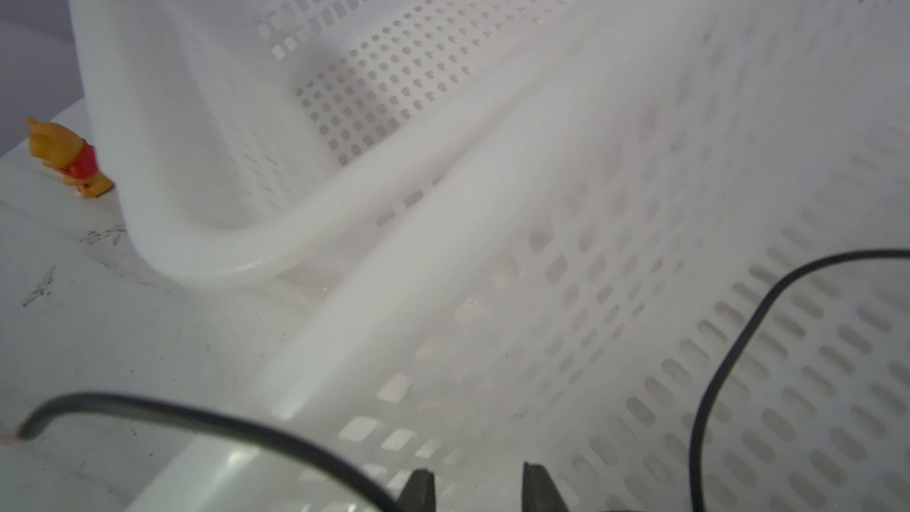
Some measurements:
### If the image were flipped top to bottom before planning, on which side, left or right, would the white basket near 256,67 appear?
Left.

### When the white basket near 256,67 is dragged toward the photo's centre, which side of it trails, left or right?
Left.

